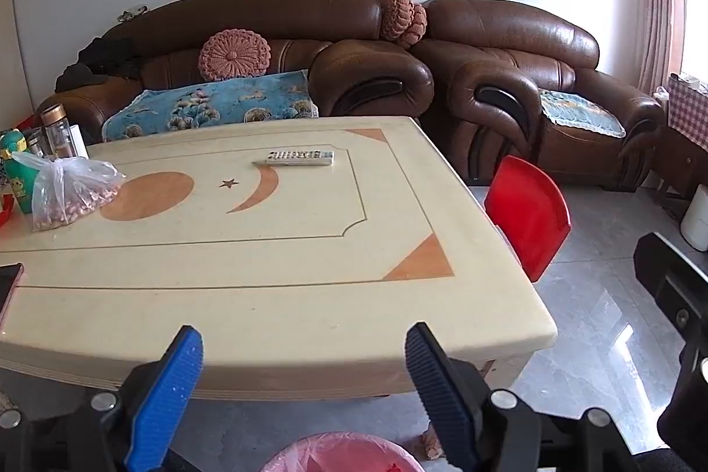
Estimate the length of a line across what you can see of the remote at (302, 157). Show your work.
Actual span ≈ 14.3 cm
Opposite edges: (266, 158), (334, 157)
Span in the image = √((334 − 266)² + (158 − 157)²) = 68 px
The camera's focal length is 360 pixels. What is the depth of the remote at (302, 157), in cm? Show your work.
Distance = focal length × actual span / span in the image = 360 × 14.3 / 68 = 75.7 cm
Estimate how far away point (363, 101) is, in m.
1.321
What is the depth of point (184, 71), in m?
1.683
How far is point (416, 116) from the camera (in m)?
1.338
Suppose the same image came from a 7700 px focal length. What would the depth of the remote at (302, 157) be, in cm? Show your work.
Distance = focal length × actual span / span in the image = 7700 × 14.3 / 68 = 1619.3 cm
